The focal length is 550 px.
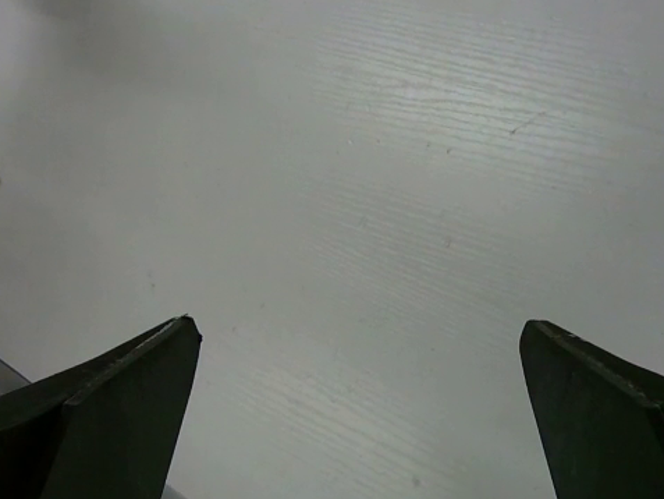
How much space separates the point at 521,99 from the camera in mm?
284

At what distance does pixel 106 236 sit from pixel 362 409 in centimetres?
24.1

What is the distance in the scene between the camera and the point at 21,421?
79 millimetres

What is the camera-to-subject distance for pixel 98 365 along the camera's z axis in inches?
4.22

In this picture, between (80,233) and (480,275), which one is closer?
(480,275)

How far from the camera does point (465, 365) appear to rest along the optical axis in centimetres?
28.7

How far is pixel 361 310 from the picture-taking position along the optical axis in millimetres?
318

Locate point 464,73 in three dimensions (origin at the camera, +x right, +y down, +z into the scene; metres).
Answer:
(0.073, -0.097, 0.300)

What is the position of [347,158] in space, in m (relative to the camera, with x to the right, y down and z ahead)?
(0.010, -0.055, 0.331)

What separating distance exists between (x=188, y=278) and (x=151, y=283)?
0.036 metres

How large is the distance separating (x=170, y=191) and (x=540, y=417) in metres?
0.323

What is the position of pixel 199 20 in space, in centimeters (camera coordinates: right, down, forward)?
(-9.4, -16.4, 39.6)

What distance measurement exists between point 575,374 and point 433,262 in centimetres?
19.2

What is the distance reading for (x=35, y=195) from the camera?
46.9cm

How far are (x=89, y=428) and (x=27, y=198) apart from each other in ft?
1.456

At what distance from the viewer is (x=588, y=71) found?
0.883ft

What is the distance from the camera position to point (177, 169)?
15.53 inches

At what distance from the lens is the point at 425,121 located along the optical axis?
30.9 cm

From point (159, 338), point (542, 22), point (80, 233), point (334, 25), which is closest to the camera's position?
point (159, 338)

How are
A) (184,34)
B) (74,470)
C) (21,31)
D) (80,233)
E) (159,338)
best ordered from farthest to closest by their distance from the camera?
1. (21,31)
2. (80,233)
3. (184,34)
4. (159,338)
5. (74,470)

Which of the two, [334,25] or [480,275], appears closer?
[480,275]

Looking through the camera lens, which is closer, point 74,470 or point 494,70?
point 74,470
